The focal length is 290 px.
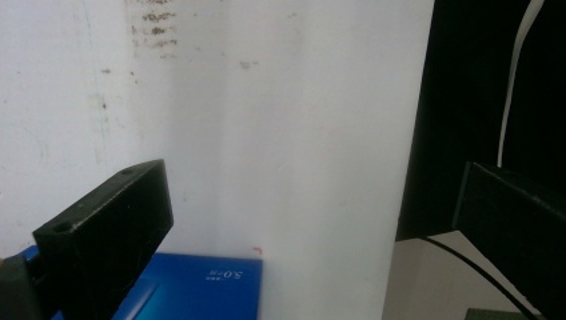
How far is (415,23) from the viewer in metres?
0.253

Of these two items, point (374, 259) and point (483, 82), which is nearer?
point (374, 259)

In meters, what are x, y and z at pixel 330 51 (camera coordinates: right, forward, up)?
(0.042, 0.258, 0.098)

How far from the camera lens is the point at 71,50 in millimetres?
256

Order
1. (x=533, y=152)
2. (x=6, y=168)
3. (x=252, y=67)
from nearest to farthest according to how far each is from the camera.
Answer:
1. (x=252, y=67)
2. (x=6, y=168)
3. (x=533, y=152)

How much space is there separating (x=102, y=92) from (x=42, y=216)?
0.150 m

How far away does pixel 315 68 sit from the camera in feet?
0.860

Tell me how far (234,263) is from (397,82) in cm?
24.0

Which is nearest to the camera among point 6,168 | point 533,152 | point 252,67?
point 252,67

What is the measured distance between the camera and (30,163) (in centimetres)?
28.3

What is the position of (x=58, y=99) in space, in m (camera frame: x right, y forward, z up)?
(-0.209, 0.267, 0.057)

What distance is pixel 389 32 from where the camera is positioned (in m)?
0.255

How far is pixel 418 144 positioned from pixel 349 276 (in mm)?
186

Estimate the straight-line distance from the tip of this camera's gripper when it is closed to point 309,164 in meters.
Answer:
0.173

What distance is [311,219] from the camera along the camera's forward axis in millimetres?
301

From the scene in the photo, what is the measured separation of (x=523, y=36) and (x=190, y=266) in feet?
1.408

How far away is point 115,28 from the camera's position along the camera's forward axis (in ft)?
0.825

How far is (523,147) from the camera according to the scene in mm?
329

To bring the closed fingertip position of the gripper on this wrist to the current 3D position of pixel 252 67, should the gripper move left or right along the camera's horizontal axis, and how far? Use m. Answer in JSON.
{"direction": "left", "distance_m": 0.037}

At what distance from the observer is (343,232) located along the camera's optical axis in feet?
1.004

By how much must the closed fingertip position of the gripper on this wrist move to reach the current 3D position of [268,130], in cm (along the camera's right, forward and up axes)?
(-2.3, 16.3, 3.6)

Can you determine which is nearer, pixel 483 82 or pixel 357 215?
pixel 357 215

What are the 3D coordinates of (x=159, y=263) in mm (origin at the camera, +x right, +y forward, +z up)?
(-124, 289, -103)

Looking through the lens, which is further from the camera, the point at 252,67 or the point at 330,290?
the point at 330,290

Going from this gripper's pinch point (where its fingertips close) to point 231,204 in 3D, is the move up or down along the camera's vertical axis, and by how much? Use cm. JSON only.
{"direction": "down", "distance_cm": 3.8}

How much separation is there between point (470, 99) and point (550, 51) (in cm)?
8.2

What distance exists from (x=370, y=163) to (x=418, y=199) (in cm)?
14.4
